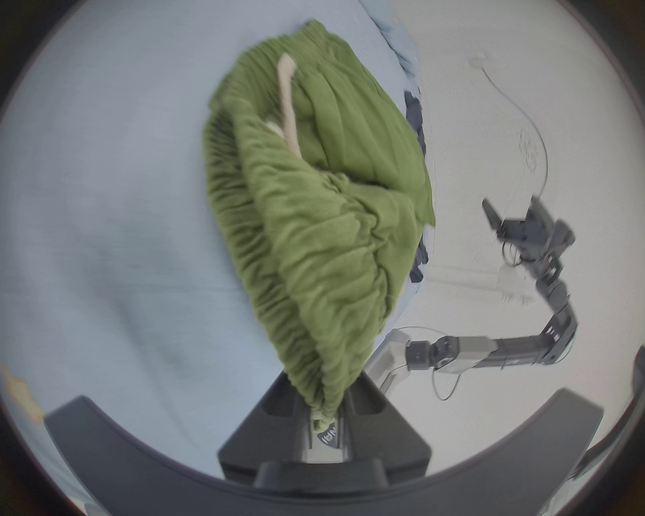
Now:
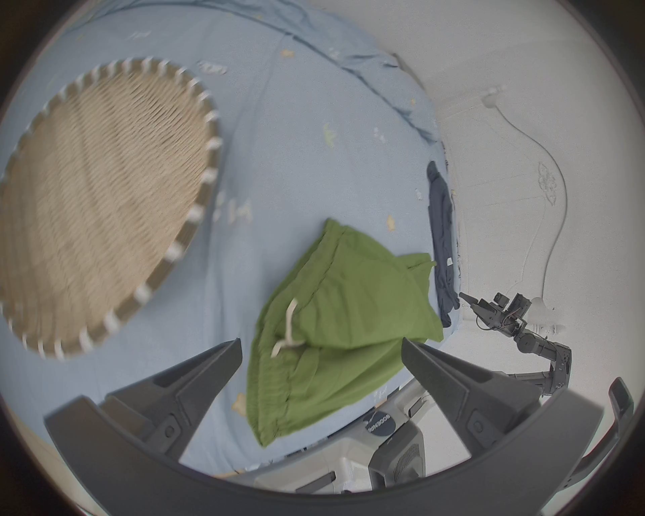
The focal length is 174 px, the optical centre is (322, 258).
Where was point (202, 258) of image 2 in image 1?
out of view
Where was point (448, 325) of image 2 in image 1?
[420, 278]
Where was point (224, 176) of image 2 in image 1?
out of view
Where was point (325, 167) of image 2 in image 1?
out of view
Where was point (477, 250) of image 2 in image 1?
[446, 203]
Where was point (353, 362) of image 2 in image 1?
moved
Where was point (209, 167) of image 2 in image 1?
out of view
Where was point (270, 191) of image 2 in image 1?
out of view
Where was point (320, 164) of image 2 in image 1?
out of view
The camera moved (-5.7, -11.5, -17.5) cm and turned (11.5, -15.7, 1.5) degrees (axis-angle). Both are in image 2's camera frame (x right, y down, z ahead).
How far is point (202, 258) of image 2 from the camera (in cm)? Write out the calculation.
Same point in image 1: out of view, so can't triangulate
Estimated depth ≈ 16.1 cm
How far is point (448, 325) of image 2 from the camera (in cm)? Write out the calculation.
Same point in image 1: (420, 278)
Lens distortion: too large to triangulate
Estimated depth ≈ 54.9 cm
